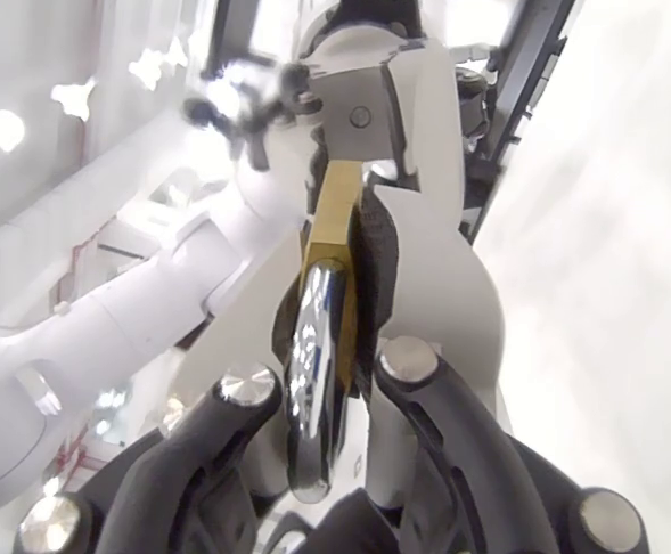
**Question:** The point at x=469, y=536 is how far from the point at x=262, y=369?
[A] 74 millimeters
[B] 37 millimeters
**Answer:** [B] 37 millimeters

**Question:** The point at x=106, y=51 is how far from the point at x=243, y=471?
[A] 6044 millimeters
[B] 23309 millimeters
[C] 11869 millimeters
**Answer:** [A] 6044 millimeters

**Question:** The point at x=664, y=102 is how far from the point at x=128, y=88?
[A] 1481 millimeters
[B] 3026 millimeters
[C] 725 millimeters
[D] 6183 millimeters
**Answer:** [D] 6183 millimeters

